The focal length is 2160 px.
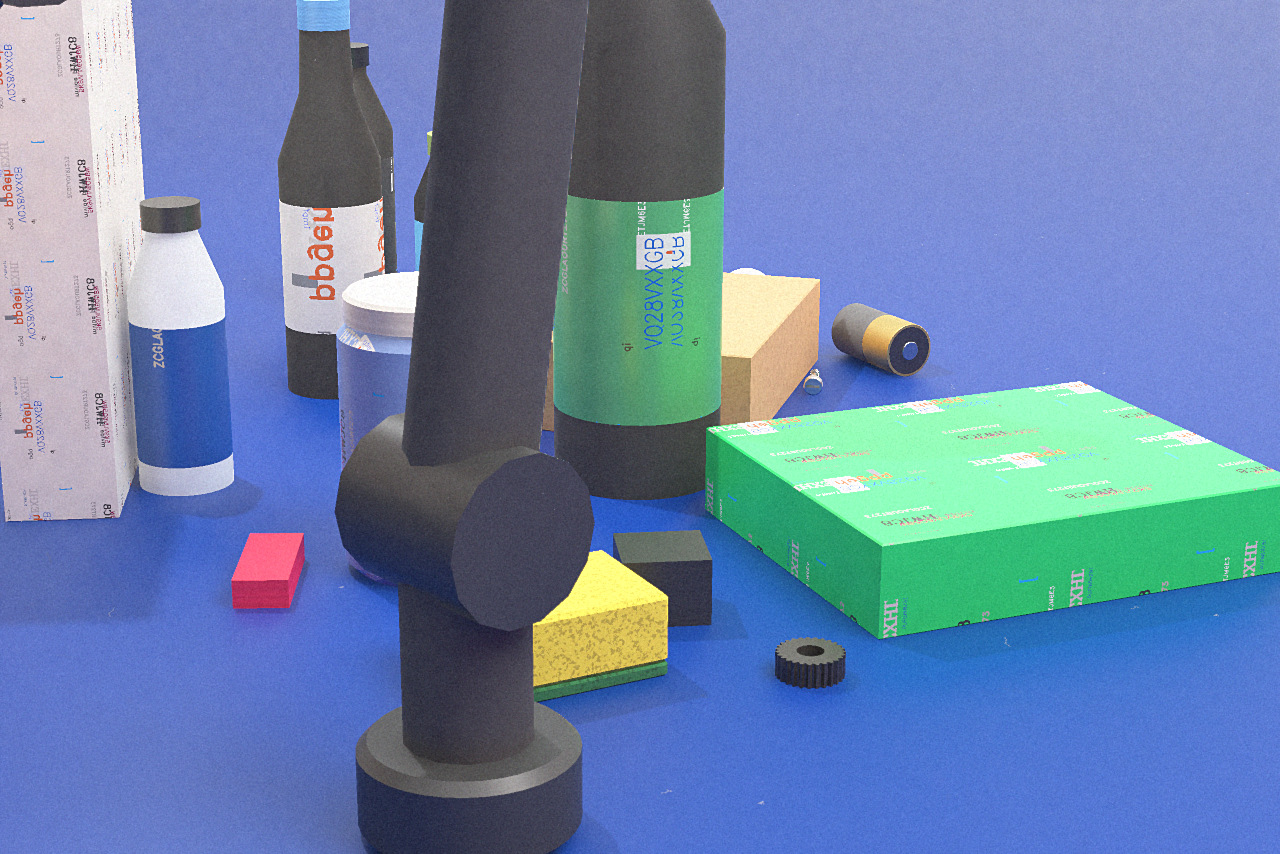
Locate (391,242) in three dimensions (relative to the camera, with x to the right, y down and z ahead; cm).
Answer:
(-16.7, -12.4, 145.6)

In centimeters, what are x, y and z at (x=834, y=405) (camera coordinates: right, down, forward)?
(11.4, -1.3, 127.0)

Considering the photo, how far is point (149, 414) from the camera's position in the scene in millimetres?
1103

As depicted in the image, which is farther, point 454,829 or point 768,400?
point 768,400

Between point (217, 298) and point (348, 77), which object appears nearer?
point (217, 298)

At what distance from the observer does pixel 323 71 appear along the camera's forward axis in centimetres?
123.6

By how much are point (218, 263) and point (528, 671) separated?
93.6cm

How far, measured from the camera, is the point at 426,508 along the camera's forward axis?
2.314 feet

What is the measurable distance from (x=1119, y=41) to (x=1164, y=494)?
6.597 feet

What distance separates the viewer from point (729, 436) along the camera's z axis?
1.066m

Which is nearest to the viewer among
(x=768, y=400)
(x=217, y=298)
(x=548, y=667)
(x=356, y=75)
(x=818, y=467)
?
(x=548, y=667)

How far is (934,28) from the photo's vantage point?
3.008m

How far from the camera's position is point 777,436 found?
1.066 m

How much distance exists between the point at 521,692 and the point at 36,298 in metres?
0.418

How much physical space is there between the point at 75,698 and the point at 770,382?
1.592 ft

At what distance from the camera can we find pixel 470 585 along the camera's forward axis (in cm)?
70.3

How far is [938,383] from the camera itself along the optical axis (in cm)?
131.5
